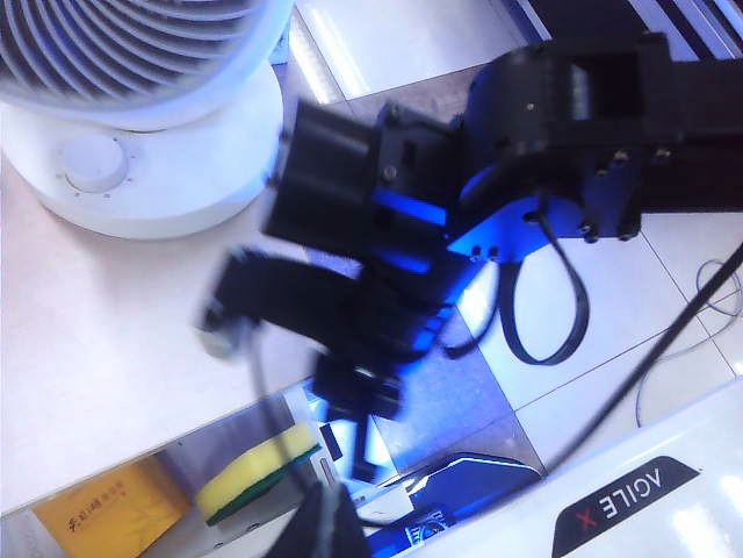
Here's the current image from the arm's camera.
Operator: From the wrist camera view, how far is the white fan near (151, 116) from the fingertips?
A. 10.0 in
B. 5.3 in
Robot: A
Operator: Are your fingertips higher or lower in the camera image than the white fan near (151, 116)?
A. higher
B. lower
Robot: B
